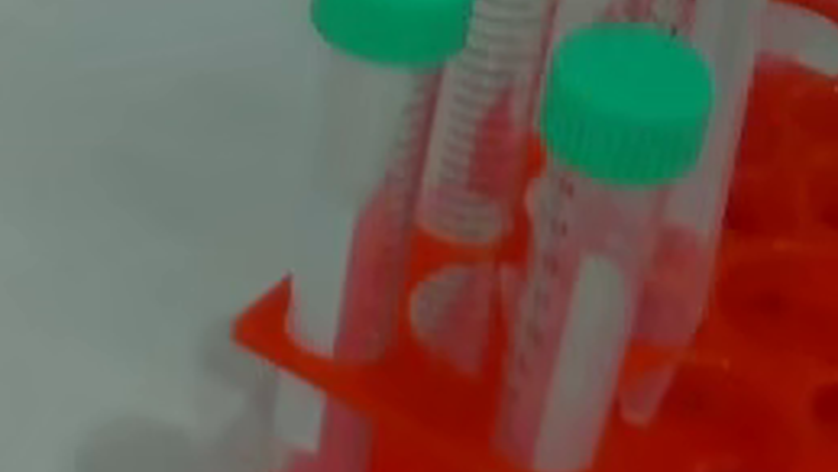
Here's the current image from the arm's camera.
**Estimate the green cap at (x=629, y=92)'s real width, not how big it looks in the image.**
about 2.0 centimeters

